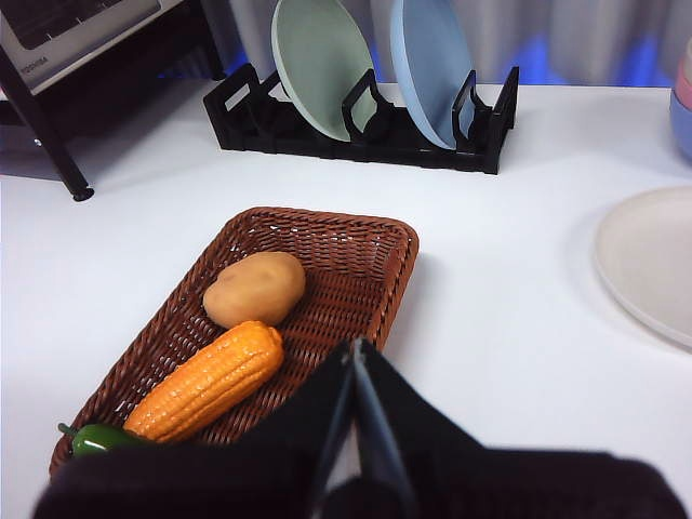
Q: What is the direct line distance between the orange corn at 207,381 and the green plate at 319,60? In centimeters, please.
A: 45.9
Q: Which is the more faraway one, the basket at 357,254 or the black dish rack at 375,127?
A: black dish rack
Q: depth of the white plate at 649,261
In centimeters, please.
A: 44.9
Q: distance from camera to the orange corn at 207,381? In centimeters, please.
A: 35.9
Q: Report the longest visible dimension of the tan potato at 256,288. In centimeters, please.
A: 8.6
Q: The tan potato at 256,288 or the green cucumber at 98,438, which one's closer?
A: green cucumber
